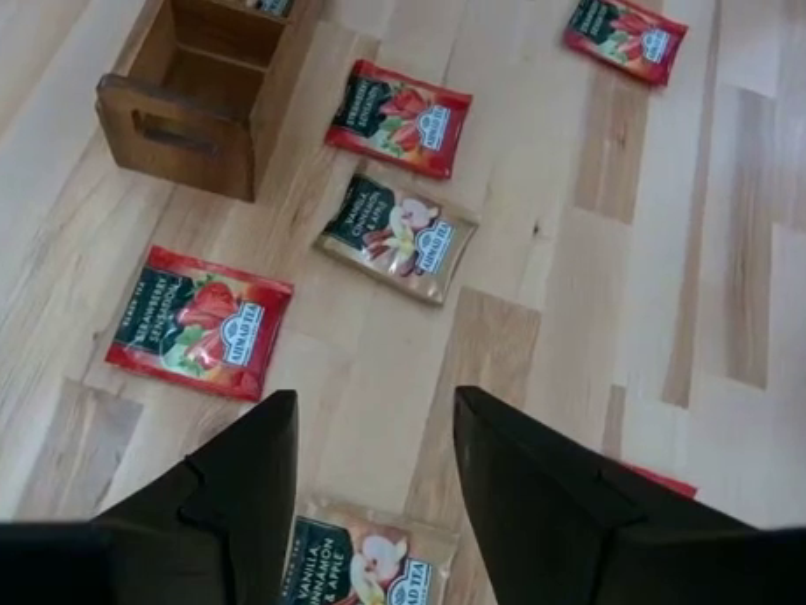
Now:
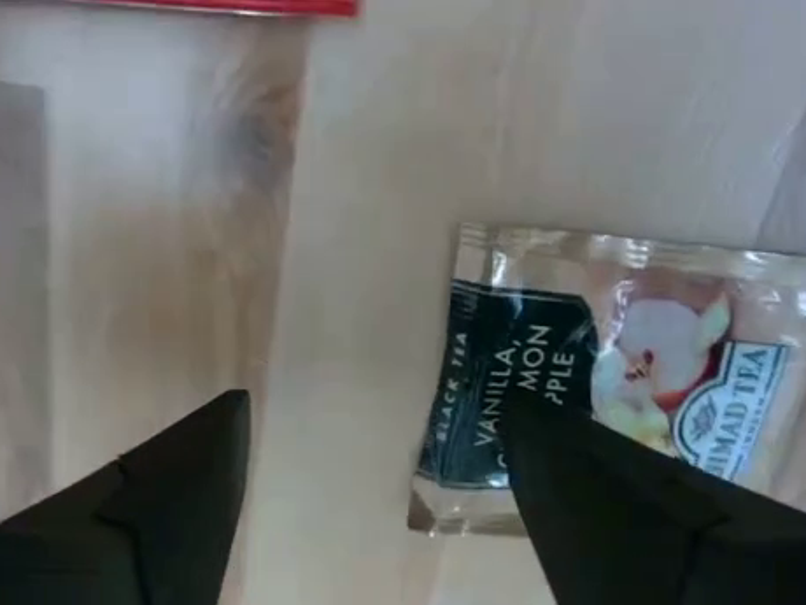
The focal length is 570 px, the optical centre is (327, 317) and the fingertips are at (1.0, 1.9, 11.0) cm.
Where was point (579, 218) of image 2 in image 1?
[346, 495]
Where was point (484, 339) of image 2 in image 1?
[305, 542]
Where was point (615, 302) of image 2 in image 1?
[361, 533]
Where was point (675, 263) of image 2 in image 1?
[384, 519]
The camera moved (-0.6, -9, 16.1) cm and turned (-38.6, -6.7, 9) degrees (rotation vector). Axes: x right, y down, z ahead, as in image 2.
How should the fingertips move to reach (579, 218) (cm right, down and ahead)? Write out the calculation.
In image 1: (346, 495)
Lens distortion: small
Corrected for the turn = (346, 495) rotated by (38.6, 6.7, -9) degrees = (414, 85)
Parallax in x = 414 - 579 = -165 px
Pixels from centre = 414 - 327 = 87 px
Depth = (focal length * move right - pixels from centre * move ahead) / parallax = (570 * (-0.6) - 87 * 16.1) / (-165) = (-342 - 1400.7) / (-165) = -1742.7 / (-165) = 10.6 cm
Right of the camera = (x - centre x) * depth / focal length = (579 - 327) * 10.6 / 570 = 4.7 cm
Down from the camera = (y - centre y) * depth / focal length = (218 - 317) * 10.6 / 570 = -1.8 cm
From the fingertips = (right, down, depth) - fingertips = (4.7, -1.8, 10.6) - (1.0, 1.9, 11.0) = (3.7, -3.7, -0.4) cm
Between the fingers? no
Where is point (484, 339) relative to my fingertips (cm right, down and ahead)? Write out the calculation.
In image 1: (305, 542)
Lens distortion: small
Corrected for the turn = (305, 542) rotated by (38.6, 6.7, -9) degrees = (378, 138)
Parallax in y = 138 - 339 = -201 px
Pixels from centre = 138 - 317 = -179 px
Depth = (focal length * move down - pixels from centre * move ahead) / parallax = (570 * (-9) - (-179) * 16.1) / (-201) = (-5130 - (-2881.9)) / (-201) = -2248.1 / (-201) = 11.2 cm
Right of the camera = (x - centre x) * depth / focal length = (484 - 327) * 11.2 / 570 = 3.1 cm
Down from the camera = (y - centre y) * depth / focal length = (339 - 317) * 11.2 / 570 = 0.4 cm
From the fingertips = (right, down, depth) - fingertips = (3.1, 0.4, 11.2) - (1.0, 1.9, 11.0) = (2.1, -1.5, 0.2) cm
Between the fingers? maybe
